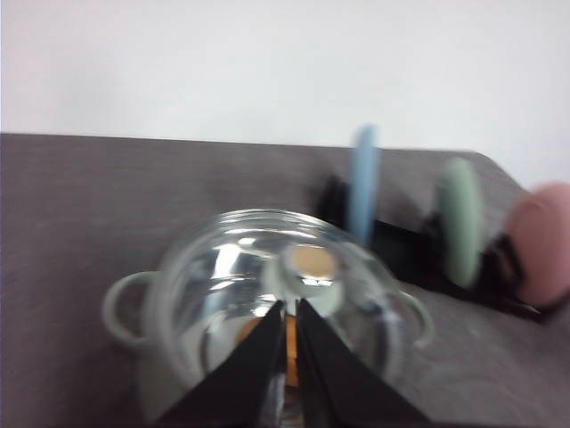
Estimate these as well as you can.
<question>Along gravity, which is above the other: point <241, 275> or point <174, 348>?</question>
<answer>point <174, 348></answer>
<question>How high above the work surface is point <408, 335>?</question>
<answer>about 5.4 inches</answer>
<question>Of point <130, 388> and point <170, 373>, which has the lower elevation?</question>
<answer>point <130, 388></answer>
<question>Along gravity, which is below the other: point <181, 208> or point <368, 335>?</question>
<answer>point <181, 208></answer>
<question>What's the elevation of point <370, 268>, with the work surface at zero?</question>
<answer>about 5.3 inches</answer>
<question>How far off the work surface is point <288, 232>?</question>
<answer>about 5.3 inches</answer>
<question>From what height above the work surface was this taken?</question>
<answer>about 17.0 inches</answer>
